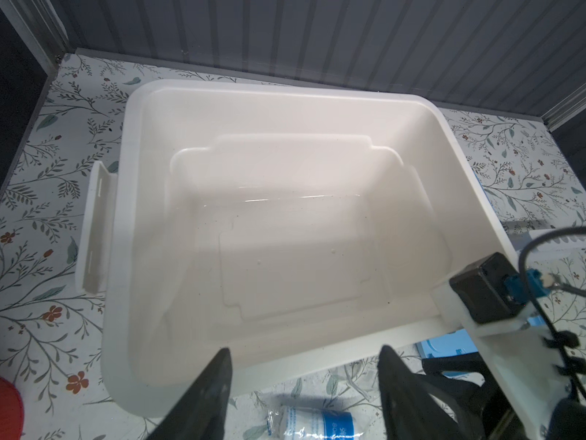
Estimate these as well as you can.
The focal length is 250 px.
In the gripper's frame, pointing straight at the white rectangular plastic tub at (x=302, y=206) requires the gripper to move down.
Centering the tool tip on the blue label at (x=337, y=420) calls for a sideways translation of 1.5 inches to the right.
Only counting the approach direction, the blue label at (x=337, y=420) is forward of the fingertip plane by 3.5 inches.
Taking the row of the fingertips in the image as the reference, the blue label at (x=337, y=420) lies below it.
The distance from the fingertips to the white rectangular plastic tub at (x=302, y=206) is 12.2 inches.
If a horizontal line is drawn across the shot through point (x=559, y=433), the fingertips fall above it.
